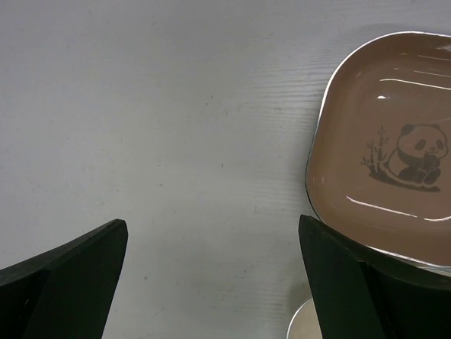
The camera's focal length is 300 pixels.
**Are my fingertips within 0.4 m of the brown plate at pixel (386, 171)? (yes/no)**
yes

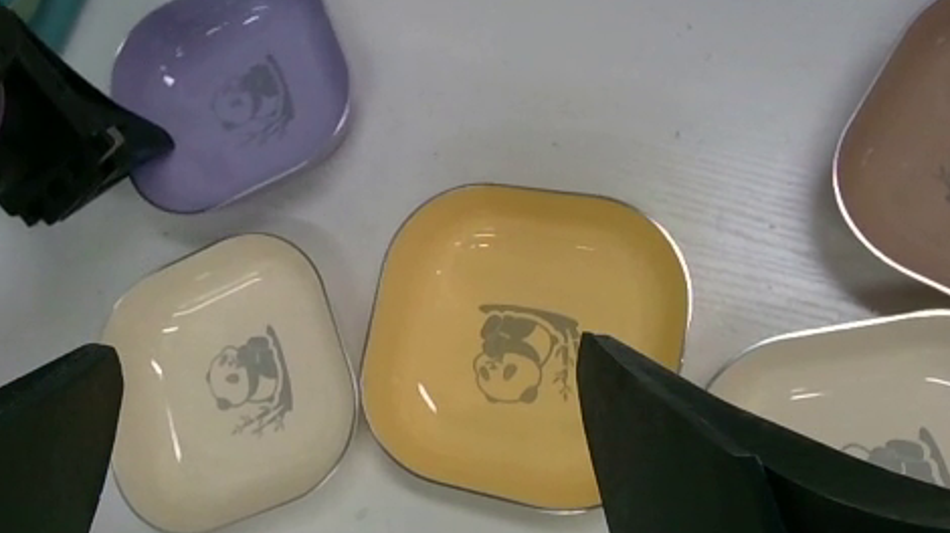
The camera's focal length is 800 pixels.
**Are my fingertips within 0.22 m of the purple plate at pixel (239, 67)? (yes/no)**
no

